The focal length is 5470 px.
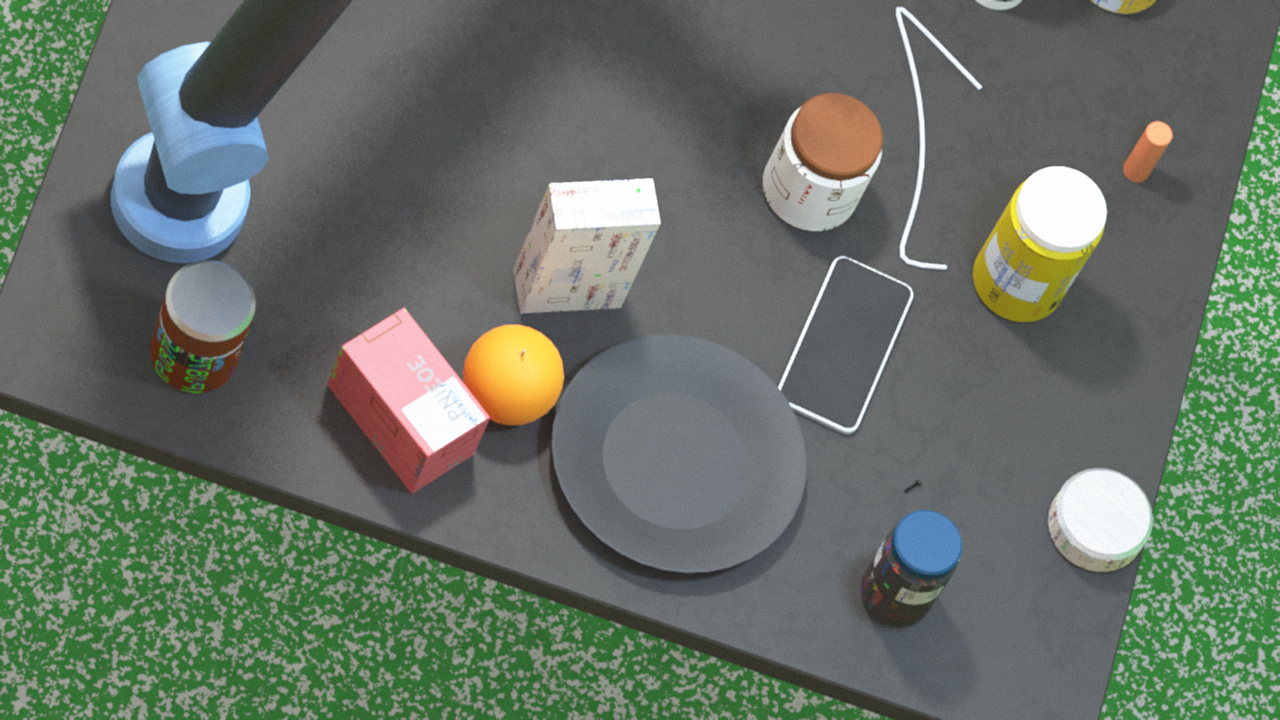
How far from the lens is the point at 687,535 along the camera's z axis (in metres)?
4.59

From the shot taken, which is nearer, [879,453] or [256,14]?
[256,14]

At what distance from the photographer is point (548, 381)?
4.56 metres

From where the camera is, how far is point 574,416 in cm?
460.6

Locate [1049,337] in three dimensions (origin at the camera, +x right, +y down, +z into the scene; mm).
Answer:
(356, -20, 4751)

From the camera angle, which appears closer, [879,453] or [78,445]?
[879,453]

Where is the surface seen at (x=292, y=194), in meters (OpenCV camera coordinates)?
(-0.296, -0.141, 4.658)

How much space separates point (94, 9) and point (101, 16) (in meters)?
0.01

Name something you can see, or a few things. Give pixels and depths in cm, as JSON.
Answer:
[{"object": "box", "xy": [408, 400], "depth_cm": 451.2}]

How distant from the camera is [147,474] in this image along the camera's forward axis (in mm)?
5377

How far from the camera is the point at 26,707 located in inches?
206.59

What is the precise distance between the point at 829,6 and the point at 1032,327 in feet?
1.14

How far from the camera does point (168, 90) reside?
4460 millimetres

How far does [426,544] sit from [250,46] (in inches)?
18.39

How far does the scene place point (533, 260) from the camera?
459.6 centimetres

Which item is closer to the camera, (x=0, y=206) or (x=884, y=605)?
(x=884, y=605)

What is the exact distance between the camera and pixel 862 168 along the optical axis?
4.66 m

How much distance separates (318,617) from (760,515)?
861 millimetres
